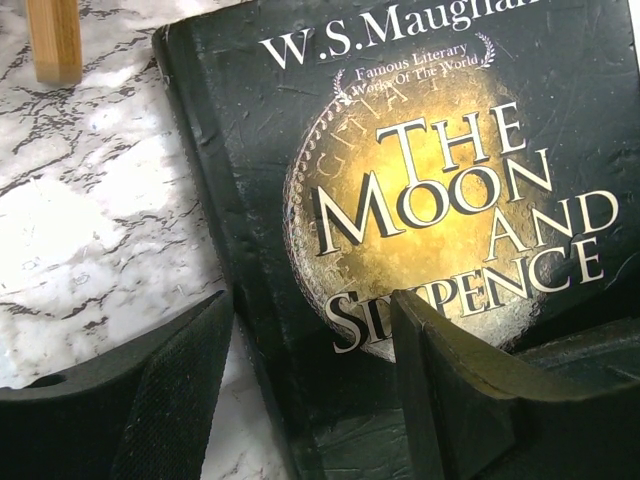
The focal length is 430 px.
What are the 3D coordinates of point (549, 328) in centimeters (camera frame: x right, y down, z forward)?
(8.3, 3.2, 15.3)

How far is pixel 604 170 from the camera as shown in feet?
0.482

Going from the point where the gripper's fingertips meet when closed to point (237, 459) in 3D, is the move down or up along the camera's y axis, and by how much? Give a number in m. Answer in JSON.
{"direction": "down", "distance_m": 0.060}

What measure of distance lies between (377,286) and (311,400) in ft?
0.154

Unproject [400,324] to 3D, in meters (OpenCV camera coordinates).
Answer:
(0.024, 0.025, 0.126)

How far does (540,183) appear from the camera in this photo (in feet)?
0.481

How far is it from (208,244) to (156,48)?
0.066m

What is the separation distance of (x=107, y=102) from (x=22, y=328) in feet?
0.246

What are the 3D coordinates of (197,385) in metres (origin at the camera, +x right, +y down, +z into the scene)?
(-0.030, 0.036, 0.107)

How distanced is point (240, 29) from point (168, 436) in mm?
119

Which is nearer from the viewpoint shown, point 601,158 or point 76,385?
point 76,385

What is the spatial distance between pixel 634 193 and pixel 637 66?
0.043 meters

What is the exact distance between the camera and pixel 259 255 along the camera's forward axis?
14.7cm

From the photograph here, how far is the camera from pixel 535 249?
0.149 meters

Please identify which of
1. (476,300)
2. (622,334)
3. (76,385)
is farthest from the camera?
(476,300)

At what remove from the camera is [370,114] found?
5.63 inches

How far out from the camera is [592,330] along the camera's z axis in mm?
150

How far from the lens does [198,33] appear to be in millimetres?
138

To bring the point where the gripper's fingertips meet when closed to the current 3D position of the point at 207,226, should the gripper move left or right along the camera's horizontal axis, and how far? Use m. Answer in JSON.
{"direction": "left", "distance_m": 0.035}

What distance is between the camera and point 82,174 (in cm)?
13.9

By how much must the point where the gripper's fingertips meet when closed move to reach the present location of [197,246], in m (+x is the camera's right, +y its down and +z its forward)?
(-0.041, -0.018, 0.007)

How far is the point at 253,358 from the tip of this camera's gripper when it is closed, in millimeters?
30

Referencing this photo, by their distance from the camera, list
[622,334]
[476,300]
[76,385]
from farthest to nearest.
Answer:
1. [476,300]
2. [622,334]
3. [76,385]

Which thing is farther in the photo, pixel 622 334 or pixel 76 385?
pixel 622 334

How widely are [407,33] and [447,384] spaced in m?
0.113

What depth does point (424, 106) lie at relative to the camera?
0.143 m

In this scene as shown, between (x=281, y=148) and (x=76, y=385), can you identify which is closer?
(x=76, y=385)
